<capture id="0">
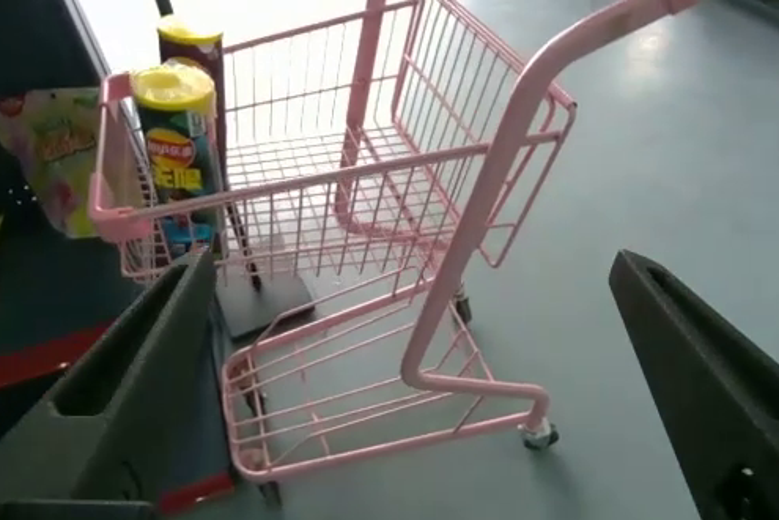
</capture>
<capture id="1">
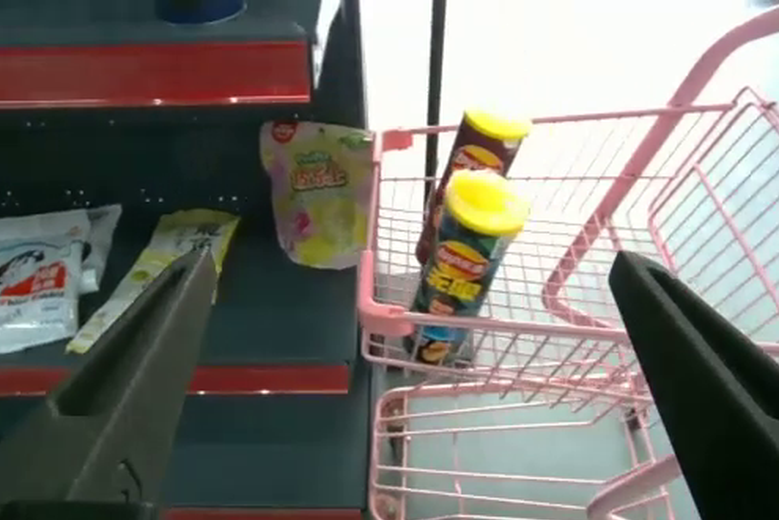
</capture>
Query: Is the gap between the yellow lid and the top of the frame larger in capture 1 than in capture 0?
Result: Yes.
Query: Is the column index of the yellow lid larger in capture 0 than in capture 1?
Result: No.
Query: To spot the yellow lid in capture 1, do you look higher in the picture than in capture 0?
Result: No.
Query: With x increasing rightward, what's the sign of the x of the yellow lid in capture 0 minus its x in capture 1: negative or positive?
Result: Negative.
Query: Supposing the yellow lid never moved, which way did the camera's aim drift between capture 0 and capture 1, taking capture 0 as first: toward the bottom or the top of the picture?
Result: The top.
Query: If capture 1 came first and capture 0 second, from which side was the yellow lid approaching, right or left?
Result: Right.
